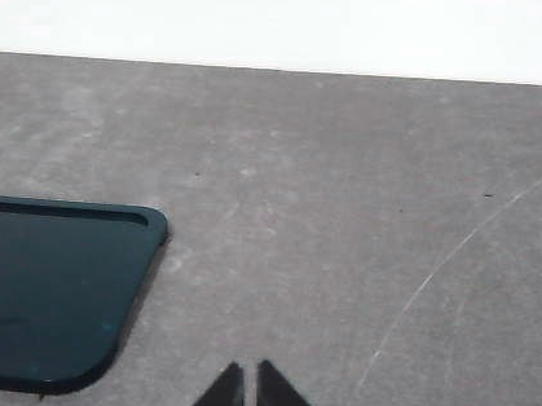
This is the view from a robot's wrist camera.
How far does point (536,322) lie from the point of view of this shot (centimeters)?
32.7cm.
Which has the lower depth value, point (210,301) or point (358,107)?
Point (210,301).
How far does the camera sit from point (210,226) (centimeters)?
39.6cm.
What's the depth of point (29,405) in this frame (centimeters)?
25.5cm.
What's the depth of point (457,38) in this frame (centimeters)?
68.1cm.
